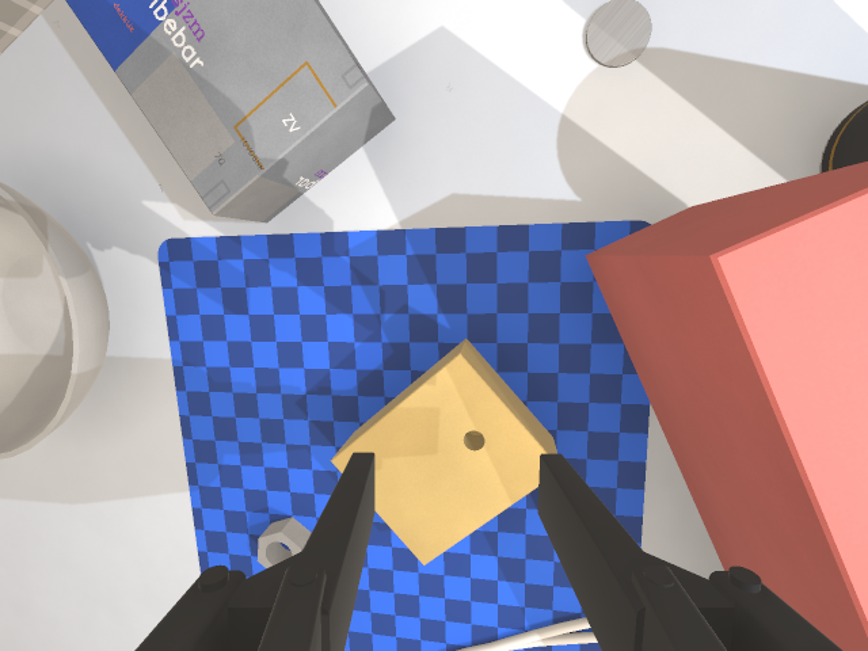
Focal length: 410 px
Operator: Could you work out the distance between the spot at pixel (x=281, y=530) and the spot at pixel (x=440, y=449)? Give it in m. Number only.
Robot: 0.115
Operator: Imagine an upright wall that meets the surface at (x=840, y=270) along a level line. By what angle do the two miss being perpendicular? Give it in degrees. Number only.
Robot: 0
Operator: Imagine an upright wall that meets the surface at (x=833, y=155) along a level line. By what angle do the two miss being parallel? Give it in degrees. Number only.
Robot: 0
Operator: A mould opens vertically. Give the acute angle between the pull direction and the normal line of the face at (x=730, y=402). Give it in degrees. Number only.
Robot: 90
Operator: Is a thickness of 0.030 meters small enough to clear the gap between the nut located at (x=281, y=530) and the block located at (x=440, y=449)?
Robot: yes
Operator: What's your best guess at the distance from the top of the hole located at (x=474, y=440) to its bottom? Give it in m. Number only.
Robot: 0.016
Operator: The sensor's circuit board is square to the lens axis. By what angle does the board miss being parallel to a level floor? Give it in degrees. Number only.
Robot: 13
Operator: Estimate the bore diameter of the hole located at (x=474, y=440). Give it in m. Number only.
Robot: 0.009
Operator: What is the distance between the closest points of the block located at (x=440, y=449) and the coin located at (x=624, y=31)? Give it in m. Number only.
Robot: 0.135
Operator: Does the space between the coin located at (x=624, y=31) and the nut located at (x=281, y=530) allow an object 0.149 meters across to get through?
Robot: yes
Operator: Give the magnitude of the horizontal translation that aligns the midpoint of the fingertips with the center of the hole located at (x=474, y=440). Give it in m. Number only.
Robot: 0.011
